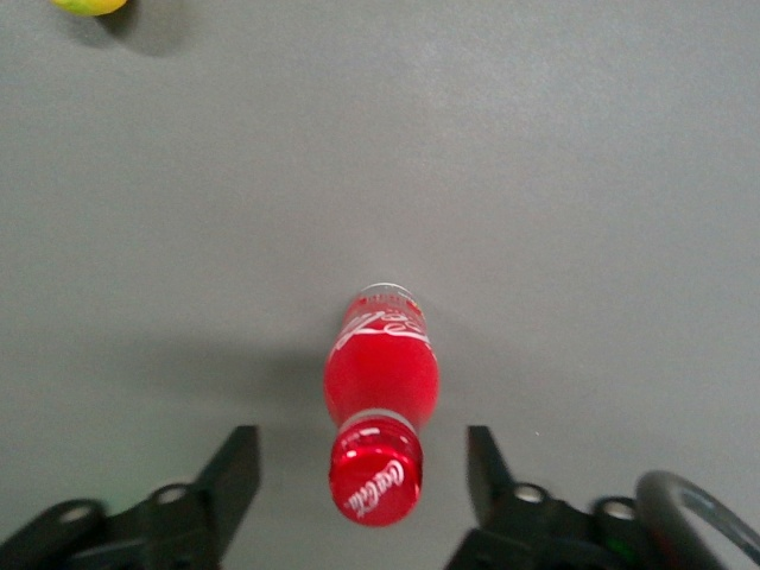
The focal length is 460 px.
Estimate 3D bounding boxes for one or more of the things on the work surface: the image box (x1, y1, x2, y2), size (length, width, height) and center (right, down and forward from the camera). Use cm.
1. red Coca-Cola bottle: [324, 284, 438, 526], [4.5, 3.8, 18.7], [0.1, 3.1, 21.5] cm

